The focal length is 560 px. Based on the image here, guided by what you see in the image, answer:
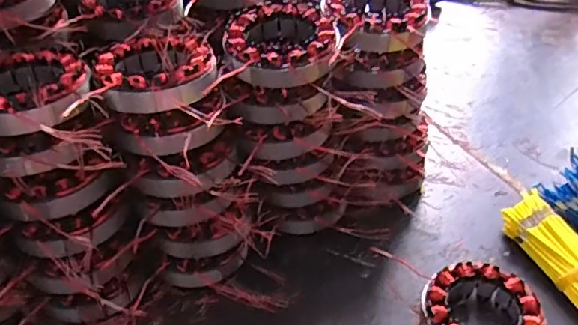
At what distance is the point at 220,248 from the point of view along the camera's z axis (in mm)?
452

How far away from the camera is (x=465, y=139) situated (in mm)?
634

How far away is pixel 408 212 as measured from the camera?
0.528 m

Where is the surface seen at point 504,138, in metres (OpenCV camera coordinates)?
(0.241, -0.027, 0.626)

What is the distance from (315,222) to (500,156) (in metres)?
0.234

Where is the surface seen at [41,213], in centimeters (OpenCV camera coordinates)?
(-16.8, 3.4, 37.7)

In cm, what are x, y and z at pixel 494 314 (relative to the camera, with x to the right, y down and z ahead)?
(16.5, 12.2, 44.6)

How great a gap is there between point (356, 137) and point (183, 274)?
19.9 centimetres

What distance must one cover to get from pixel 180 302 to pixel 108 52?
207mm

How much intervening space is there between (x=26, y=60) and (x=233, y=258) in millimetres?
219

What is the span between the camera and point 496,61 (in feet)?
2.550

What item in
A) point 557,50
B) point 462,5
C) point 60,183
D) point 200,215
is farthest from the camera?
point 462,5

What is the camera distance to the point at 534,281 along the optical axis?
475 mm

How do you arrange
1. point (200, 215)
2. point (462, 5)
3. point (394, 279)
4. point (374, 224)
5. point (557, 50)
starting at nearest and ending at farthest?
point (200, 215)
point (394, 279)
point (374, 224)
point (557, 50)
point (462, 5)

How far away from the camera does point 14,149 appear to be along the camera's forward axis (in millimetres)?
362

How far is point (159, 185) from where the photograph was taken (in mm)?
400

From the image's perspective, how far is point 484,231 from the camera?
516mm

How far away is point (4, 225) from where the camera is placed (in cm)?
39.4

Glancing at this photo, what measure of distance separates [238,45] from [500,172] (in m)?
0.319

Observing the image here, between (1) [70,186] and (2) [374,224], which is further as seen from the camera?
(2) [374,224]

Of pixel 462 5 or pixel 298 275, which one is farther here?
pixel 462 5

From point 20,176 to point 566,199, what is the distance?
1.510 ft

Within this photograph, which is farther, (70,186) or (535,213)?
(535,213)
